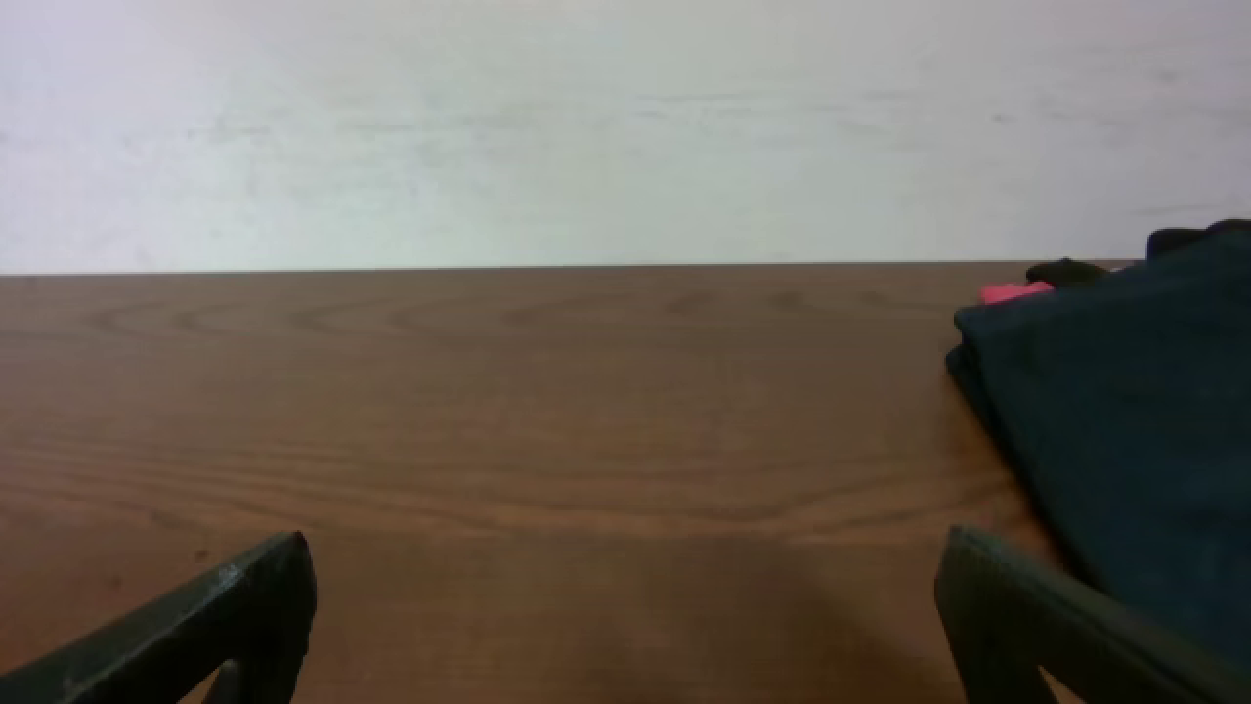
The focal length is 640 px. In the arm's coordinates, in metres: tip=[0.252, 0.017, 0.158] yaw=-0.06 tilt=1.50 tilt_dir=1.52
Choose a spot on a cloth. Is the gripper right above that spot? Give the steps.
Cloth: at (1101, 368)
Where the gripper would land: below the picture
Offset right in the picture ≈ 0.254 m
Offset up in the picture ≈ 0.233 m
Picture right, in the arm's axes = (cos(yaw), sin(yaw)) = (cos(-0.06), sin(-0.06)) = (0.998, -0.060)
Picture up, in the arm's axes = (-sin(yaw), cos(yaw)) = (0.060, 0.998)
Move = offset right × picture right + offset up × picture up = 0.254 × (0.998, -0.060) + 0.233 × (0.060, 0.998) = (0.267, 0.217) m
Target = tip + move = (0.252, 0.017) + (0.267, 0.217) = (0.519, 0.234) m
Length of the move = √(0.267² + 0.217²) = 0.344 m
Lined up (within 0.02 m)? 0.344 ≥ 0.02, so no
